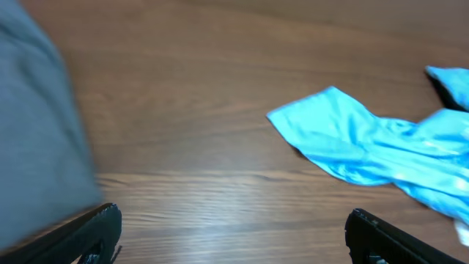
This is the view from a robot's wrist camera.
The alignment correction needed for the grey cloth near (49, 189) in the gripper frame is 18.1 centimeters left and 7.9 centimeters down.
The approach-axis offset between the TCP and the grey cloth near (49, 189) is 11.1 centimeters.
